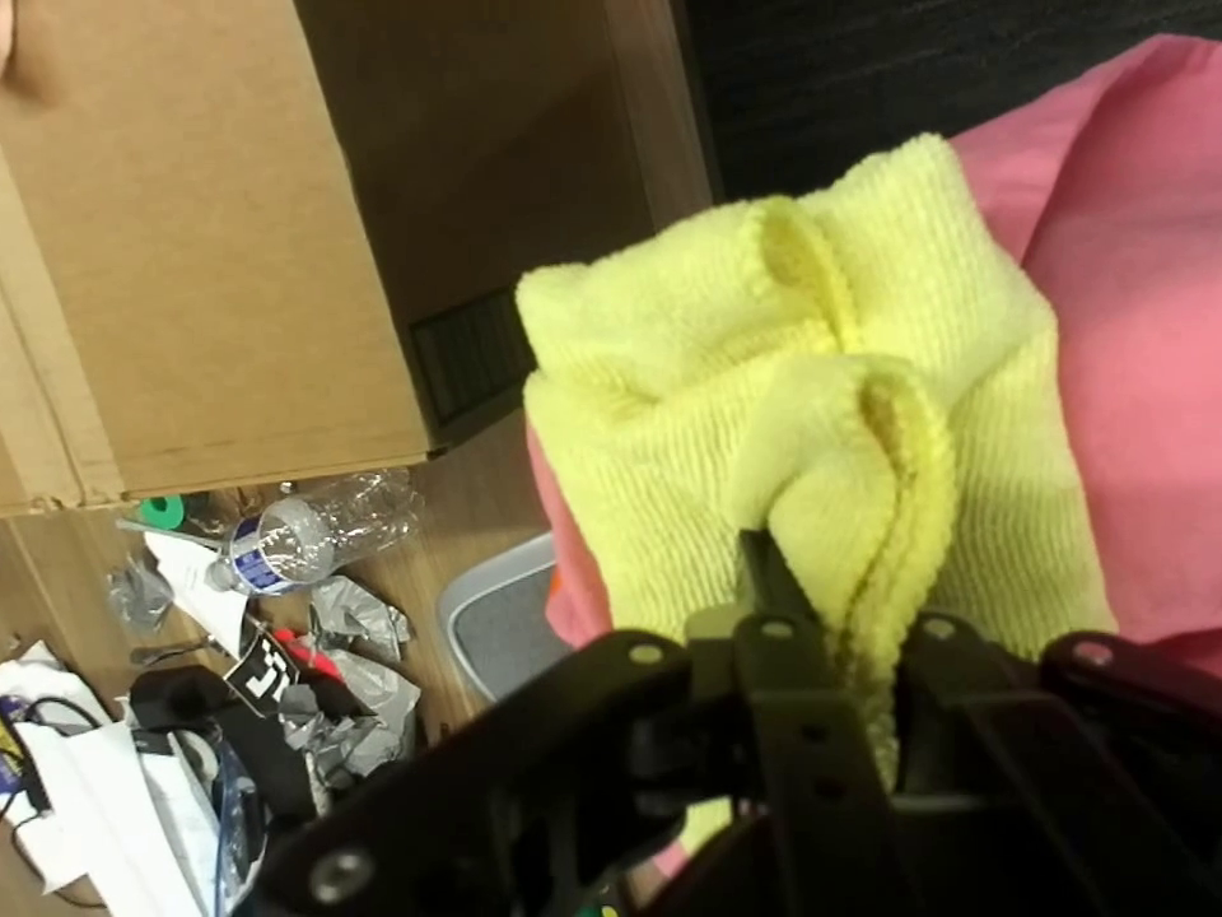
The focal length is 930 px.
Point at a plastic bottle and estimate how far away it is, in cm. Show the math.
Position in the image: (329, 526)
Edges: (293, 494), (331, 572)
Apparent span = sqrt((331 - 293)^2 + (572 - 494)^2) = 87 px
True span ≈ 6.6 cm
Depth = focal length * true span / apparent span = 930 * 6.6 / 87 = 70.6 cm
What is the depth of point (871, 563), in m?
0.138
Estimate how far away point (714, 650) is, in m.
0.131
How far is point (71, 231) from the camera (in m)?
0.352
